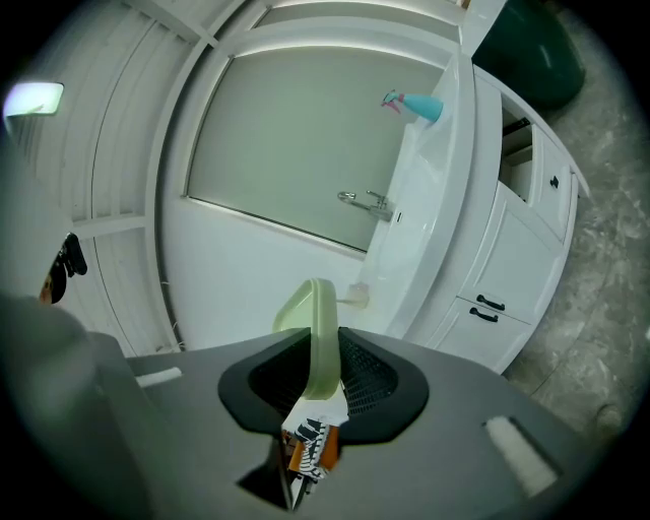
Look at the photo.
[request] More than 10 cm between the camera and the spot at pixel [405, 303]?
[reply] yep
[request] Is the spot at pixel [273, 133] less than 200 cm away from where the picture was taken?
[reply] yep
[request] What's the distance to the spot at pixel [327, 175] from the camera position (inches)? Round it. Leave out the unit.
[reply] 35
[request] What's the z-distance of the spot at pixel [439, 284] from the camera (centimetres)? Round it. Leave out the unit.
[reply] 28
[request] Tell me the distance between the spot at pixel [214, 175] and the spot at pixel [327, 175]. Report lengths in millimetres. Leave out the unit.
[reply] 1006
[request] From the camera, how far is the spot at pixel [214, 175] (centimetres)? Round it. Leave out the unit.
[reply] 106
